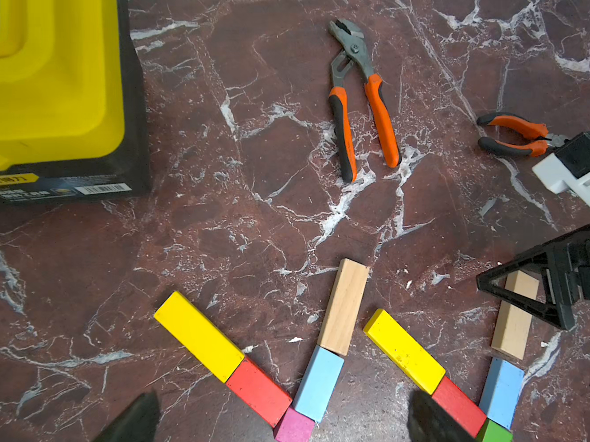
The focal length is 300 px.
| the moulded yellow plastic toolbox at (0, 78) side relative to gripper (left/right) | Left. |
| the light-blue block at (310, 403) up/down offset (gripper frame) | Down: 17.9 cm. |
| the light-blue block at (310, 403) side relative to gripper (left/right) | Right. |
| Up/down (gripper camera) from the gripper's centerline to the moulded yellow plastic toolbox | Up. |
